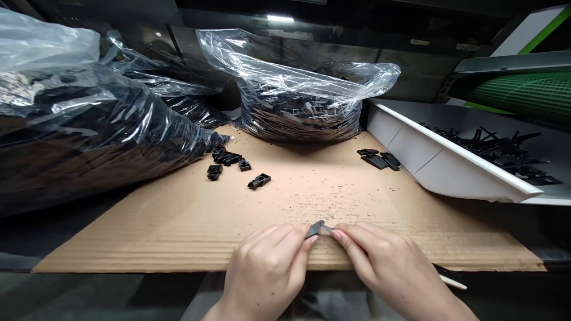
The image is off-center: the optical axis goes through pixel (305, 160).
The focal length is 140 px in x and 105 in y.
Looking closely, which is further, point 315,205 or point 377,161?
point 377,161

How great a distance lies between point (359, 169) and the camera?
30.0 centimetres

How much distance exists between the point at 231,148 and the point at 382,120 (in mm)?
409

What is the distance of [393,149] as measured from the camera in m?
0.345

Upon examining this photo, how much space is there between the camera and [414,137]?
0.939ft

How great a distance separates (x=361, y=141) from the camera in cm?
41.8

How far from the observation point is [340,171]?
29.2 centimetres

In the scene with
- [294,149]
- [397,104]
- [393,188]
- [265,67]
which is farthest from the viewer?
[397,104]

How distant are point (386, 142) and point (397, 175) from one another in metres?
0.134

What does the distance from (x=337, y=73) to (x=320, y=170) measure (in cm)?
30.0

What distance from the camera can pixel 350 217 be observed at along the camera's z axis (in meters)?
0.206

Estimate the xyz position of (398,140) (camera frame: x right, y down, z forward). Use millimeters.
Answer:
(218, -62, 332)

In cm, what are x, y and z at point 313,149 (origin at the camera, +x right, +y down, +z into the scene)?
(2.0, -3.6, 35.6)

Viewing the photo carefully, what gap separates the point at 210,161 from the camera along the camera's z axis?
0.281 metres

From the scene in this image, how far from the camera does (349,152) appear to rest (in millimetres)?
355

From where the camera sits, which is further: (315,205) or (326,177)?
(326,177)

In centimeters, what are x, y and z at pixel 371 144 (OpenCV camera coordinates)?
(18.9, -6.0, 40.5)

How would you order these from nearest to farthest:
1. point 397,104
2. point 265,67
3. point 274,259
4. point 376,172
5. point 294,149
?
point 274,259
point 265,67
point 376,172
point 294,149
point 397,104

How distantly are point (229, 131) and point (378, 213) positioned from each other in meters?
0.432

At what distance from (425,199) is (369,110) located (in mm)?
379

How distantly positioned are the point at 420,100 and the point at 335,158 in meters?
0.469

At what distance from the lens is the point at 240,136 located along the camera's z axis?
0.384m
